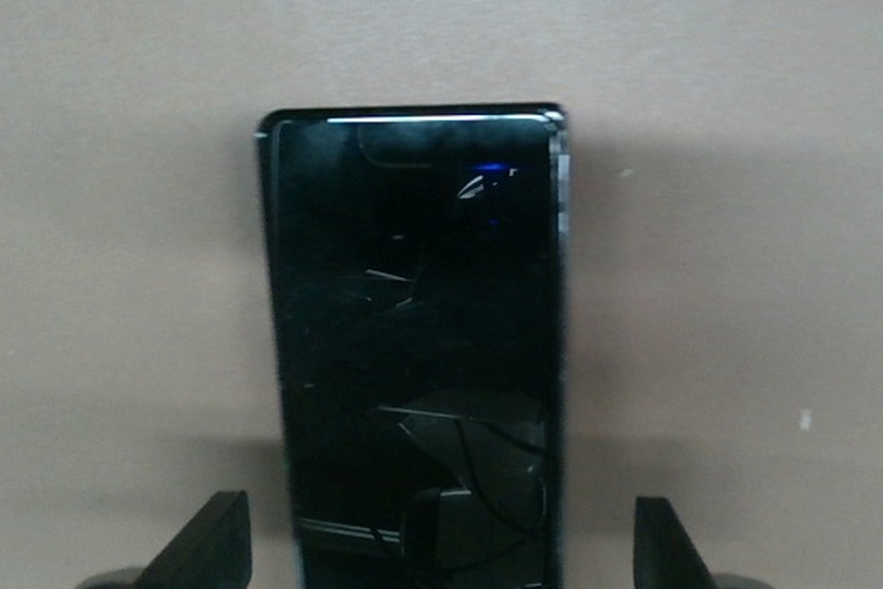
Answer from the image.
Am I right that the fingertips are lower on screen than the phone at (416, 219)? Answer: Yes.
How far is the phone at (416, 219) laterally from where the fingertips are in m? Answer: Roughly 0.006 meters to the left.
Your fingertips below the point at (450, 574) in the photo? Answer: No.
